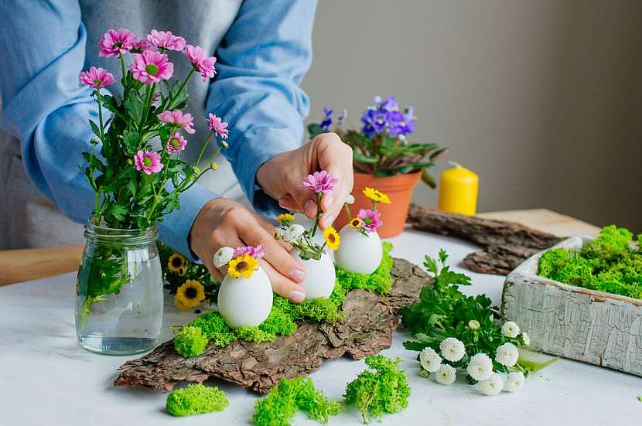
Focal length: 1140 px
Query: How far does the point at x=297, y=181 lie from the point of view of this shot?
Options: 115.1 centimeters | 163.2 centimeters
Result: 115.1 centimeters
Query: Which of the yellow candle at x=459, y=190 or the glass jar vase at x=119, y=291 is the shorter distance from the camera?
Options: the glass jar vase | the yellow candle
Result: the glass jar vase
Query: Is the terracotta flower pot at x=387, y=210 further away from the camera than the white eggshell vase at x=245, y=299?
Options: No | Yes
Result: Yes
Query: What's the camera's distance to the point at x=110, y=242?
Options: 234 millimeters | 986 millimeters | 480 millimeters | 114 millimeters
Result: 986 millimeters
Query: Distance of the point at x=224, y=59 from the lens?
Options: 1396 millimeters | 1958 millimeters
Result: 1396 millimeters
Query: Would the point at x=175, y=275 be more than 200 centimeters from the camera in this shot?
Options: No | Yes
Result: No
